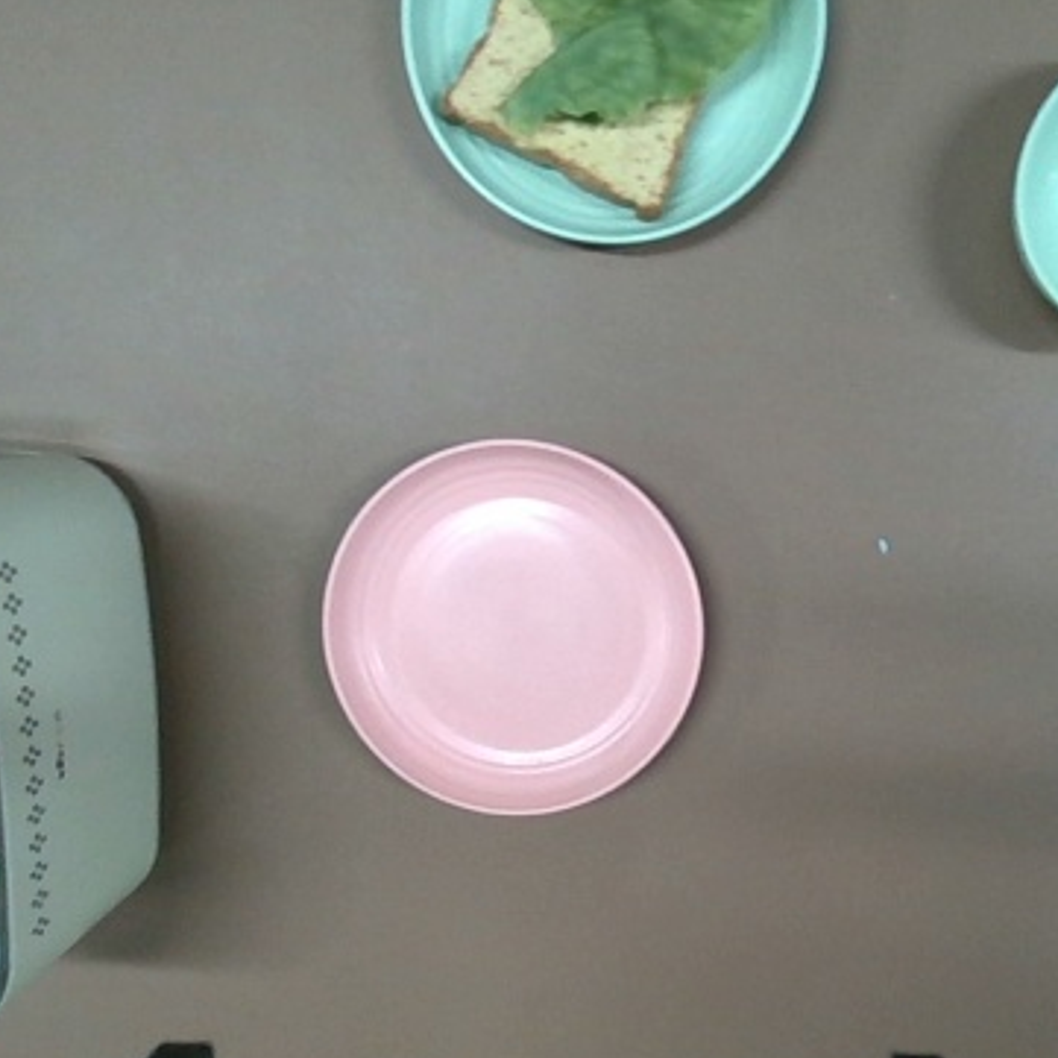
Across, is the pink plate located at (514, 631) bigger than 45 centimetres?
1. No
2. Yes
1
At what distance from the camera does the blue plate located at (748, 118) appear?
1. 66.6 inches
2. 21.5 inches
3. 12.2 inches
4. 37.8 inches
2
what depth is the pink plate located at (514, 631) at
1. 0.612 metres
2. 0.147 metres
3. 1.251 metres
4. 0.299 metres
1
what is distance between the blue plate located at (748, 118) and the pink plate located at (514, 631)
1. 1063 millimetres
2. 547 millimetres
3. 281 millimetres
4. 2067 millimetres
3
